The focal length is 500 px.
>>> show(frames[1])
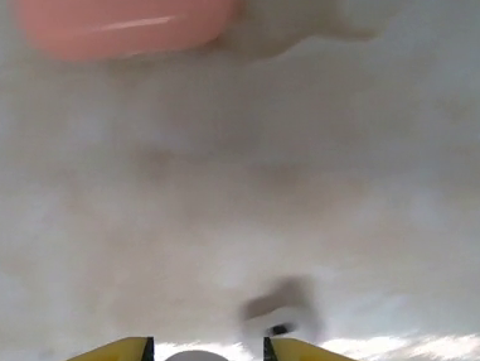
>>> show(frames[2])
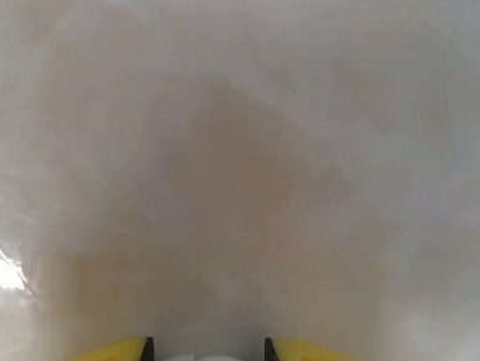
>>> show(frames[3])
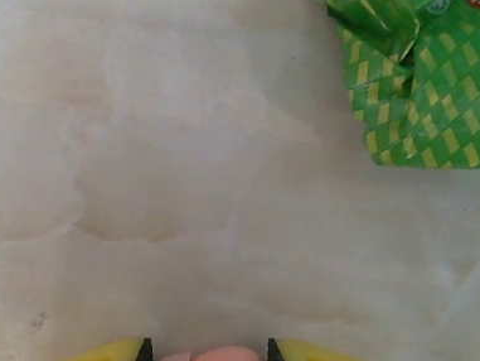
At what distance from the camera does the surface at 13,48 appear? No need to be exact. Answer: 9 cm.
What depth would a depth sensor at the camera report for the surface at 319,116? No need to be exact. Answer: 10 cm.
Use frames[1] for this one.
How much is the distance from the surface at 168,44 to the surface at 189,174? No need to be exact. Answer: 4 cm.
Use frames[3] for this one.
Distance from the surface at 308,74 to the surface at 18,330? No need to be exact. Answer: 7 cm.
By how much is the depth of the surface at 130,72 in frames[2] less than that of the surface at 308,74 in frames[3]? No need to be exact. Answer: 2 cm.
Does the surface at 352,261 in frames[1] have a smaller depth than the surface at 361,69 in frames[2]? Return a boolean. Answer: False
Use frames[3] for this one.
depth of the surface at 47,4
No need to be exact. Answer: 9 cm.
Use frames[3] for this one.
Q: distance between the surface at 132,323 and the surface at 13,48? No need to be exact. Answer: 6 cm.
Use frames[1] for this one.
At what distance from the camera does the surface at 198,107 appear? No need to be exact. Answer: 14 cm.
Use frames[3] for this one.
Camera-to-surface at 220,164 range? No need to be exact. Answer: 10 cm.
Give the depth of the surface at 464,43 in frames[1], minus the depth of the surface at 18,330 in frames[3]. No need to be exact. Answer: 4 cm.
